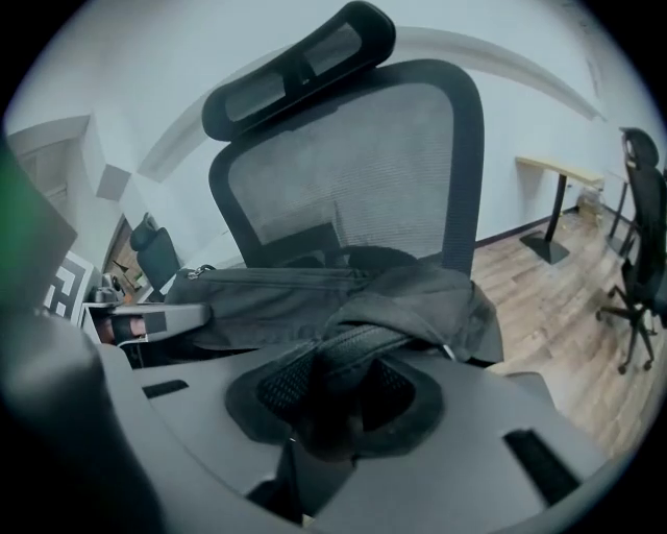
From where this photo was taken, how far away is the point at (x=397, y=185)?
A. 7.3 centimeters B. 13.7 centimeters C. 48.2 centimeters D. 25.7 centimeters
D. 25.7 centimeters
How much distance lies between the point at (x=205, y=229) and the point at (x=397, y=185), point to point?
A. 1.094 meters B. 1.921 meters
A. 1.094 meters
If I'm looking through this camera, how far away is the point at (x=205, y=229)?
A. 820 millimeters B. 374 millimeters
A. 820 millimeters
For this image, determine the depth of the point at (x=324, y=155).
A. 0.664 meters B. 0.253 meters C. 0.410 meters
B. 0.253 meters
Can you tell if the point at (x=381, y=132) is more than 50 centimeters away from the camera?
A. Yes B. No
B. No
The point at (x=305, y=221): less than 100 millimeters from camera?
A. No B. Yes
A. No
